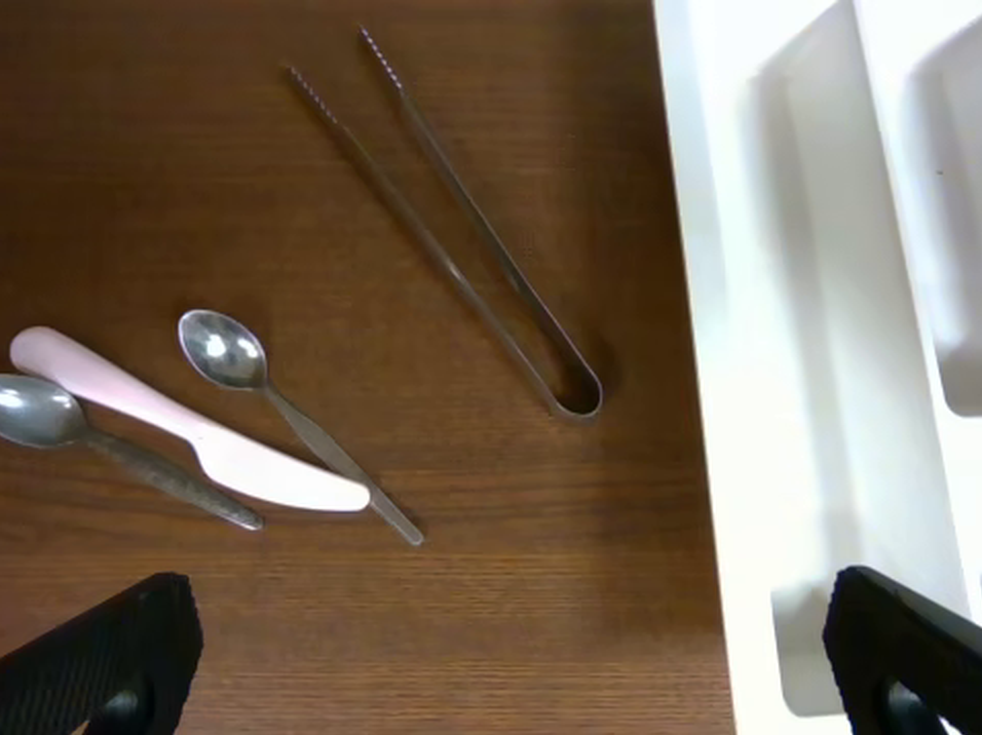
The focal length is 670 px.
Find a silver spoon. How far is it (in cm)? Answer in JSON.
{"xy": [220, 345], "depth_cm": 28.2}
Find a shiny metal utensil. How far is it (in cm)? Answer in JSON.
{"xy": [578, 407], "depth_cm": 29.9}
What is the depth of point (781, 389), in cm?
30.4
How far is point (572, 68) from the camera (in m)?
0.339
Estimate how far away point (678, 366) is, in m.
0.305
